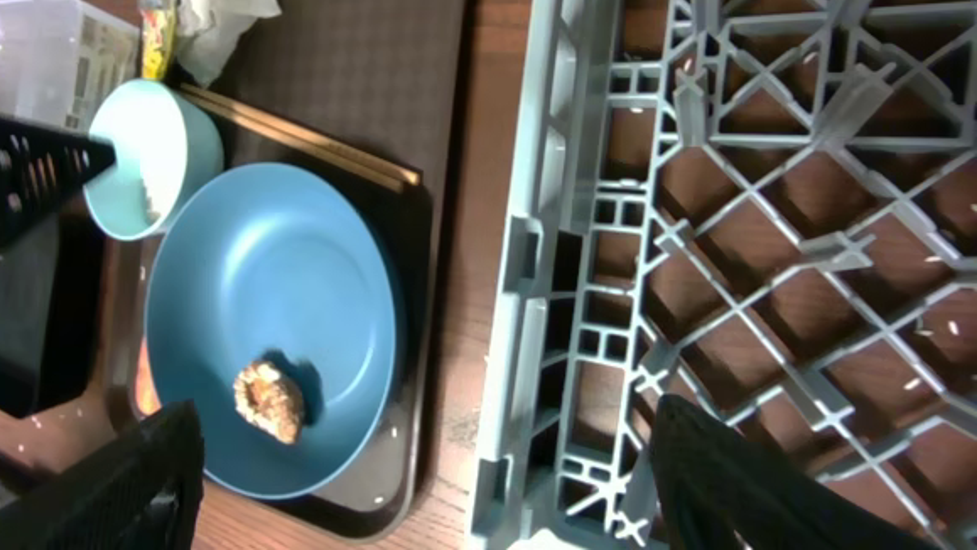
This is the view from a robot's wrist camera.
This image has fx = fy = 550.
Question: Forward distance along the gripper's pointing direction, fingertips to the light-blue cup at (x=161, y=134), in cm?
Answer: 36.5 centimetres

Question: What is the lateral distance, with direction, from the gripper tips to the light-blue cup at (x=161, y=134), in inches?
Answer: left: 8.7 inches

